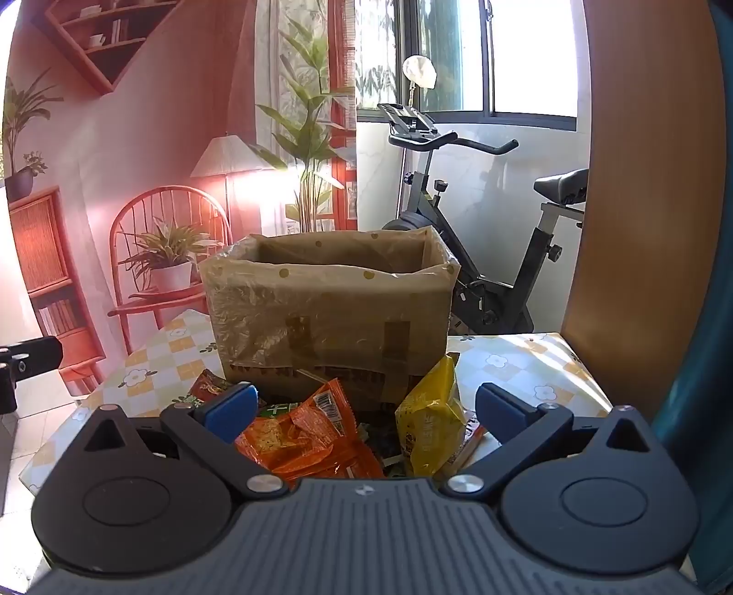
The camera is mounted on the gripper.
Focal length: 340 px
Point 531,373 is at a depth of 54cm.
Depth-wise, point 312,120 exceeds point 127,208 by 24cm.
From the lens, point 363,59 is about 150cm away.
